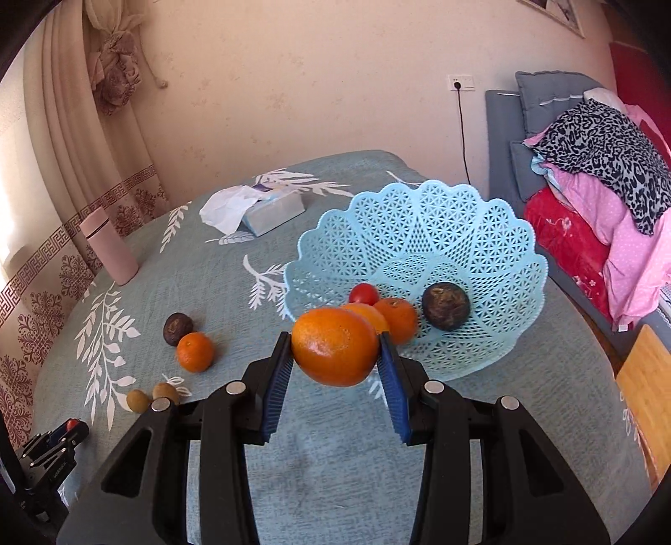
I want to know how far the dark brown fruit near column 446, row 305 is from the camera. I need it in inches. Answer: 7.2 inches
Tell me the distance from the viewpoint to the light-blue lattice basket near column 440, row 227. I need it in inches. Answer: 10.0 inches
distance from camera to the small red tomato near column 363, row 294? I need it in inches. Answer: 8.6 inches
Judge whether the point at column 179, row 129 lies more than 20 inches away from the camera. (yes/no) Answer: yes
